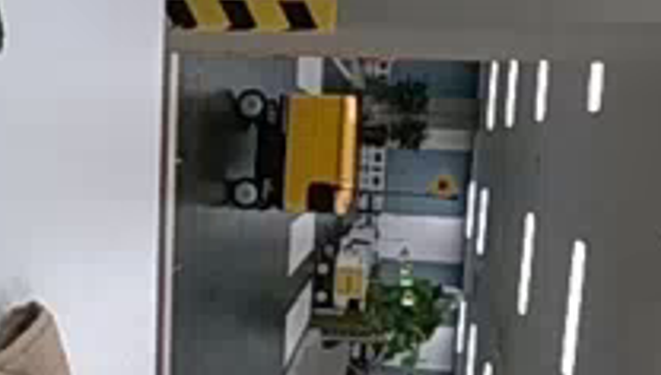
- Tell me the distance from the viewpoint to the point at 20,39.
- I'd estimate 0.4 m.
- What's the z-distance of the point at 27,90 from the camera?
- Maybe 0.4 m.
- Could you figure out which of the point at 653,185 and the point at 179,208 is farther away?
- The point at 653,185, by depth.
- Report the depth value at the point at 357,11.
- Around 2.1 m.
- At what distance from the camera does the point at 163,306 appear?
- I'd say 3.1 m.
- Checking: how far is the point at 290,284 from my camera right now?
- Close to 7.3 m.
